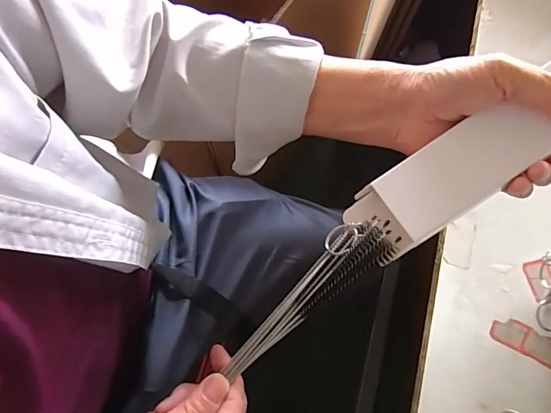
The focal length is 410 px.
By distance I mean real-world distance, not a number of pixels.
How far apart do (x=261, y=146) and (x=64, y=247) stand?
0.566 feet

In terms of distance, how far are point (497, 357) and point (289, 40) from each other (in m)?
0.30

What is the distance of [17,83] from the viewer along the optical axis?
211 mm

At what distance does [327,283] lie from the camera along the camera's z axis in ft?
0.93

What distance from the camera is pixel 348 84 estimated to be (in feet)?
0.99

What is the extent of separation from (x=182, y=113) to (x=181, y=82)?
2.7cm

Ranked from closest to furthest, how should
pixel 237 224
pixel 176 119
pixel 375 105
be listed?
pixel 375 105 → pixel 176 119 → pixel 237 224

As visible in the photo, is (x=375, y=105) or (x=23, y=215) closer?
(x=23, y=215)

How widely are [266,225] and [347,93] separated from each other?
0.747 feet

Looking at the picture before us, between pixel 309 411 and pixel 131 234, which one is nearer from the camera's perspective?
pixel 131 234

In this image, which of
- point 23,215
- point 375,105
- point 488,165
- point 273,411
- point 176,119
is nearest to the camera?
point 23,215

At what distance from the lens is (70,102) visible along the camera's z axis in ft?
0.91

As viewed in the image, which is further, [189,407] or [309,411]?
[309,411]

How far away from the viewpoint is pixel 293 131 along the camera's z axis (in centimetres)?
33.3

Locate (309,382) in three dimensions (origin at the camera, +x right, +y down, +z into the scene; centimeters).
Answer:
(6.2, 31.7, 72.8)

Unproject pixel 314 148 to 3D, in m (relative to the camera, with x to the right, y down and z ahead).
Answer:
(0.101, -0.151, 1.055)

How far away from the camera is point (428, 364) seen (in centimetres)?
32.5

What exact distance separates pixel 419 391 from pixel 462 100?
0.23 meters

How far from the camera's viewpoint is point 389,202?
0.28 metres

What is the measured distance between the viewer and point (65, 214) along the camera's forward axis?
23.0cm

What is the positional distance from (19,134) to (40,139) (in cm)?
1.4

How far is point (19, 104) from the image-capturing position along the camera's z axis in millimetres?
211

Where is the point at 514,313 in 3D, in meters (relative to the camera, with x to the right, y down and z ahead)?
(0.199, 0.089, 0.331)
